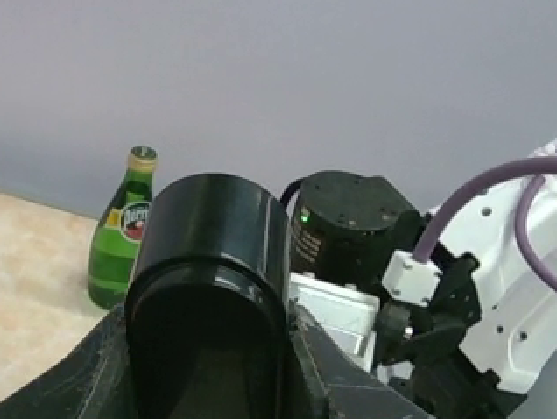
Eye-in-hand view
depth to the spot at pixel [162, 391]:
0.12 m
true distance the spot at pixel [389, 205] to the spot at pixel [6, 111]:
0.63 m
depth of the spot at pixel [148, 391]:
0.12 m
the spot at pixel [25, 16] to the spot at pixel [472, 65] dist:
0.52 m
depth of the spot at pixel [389, 205]:
0.39 m
the spot at pixel [296, 81] camera distance:
0.81 m
real distance the spot at pixel [148, 391] to the spot at pixel [296, 81]:
0.72 m
camera depth of the spot at pixel [6, 111]:
0.86 m
